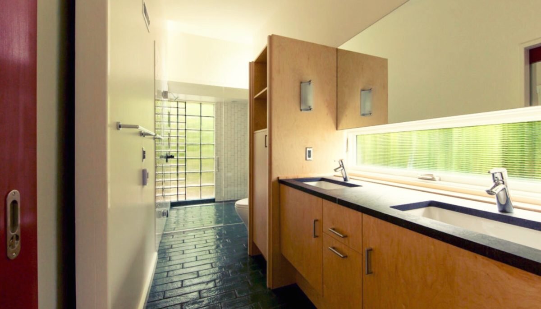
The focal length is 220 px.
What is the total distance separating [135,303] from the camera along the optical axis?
142cm

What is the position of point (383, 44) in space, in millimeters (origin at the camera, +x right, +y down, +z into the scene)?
(856, -834, 1646)

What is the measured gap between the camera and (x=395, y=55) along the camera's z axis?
1574 millimetres

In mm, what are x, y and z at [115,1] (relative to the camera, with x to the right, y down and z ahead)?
(-689, -680, 966)

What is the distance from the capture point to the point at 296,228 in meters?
1.66

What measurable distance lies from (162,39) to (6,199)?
305cm

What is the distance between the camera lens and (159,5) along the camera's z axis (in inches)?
106

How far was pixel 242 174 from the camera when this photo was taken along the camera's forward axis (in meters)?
3.86

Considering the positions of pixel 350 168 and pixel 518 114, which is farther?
pixel 350 168

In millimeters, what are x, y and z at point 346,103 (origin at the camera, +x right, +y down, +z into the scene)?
(693, -472, 1992)

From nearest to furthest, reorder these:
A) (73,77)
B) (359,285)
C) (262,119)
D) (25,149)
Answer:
(25,149), (73,77), (359,285), (262,119)

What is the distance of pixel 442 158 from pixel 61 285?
7.00ft

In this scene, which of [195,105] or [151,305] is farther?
[195,105]

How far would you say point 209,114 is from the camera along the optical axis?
13.8 ft

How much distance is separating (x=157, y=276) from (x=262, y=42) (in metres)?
3.44

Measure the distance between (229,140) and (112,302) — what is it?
3143mm

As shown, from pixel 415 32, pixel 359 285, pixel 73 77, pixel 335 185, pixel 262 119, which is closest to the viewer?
pixel 73 77

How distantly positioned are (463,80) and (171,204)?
4.43m

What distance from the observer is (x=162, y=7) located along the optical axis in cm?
292

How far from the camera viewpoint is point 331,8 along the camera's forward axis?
211 cm

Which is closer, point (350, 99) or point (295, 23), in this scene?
point (350, 99)

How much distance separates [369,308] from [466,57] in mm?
1378

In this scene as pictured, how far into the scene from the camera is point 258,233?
2275 mm
